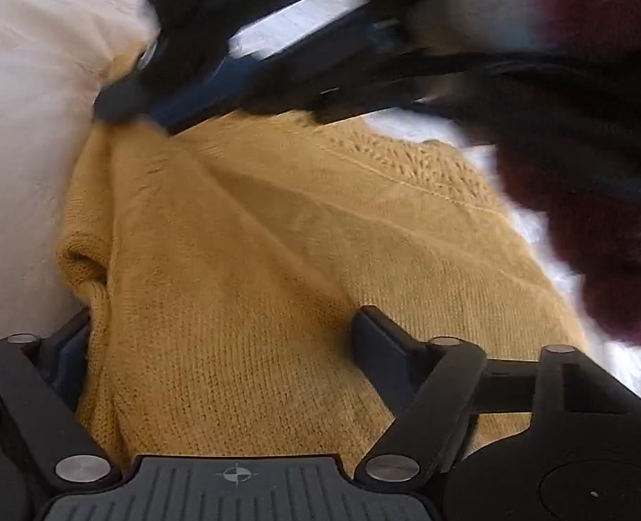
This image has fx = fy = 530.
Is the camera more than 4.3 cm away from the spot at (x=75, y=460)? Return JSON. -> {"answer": true}
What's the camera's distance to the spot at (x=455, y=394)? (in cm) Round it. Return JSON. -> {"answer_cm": 9}
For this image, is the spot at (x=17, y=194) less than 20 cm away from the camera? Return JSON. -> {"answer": true}
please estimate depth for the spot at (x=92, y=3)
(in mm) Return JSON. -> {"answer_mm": 256}
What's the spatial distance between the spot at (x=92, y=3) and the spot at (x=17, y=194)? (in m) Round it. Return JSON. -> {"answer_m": 0.19}
